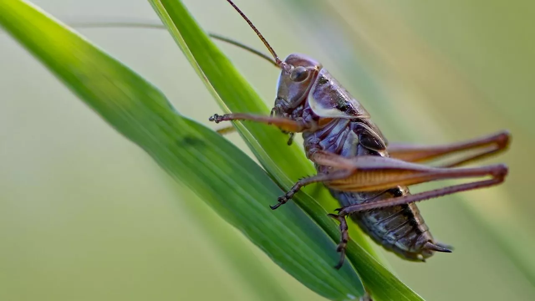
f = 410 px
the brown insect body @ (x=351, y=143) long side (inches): 0.6
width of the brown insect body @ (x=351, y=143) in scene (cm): 0.5
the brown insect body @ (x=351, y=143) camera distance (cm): 2.7
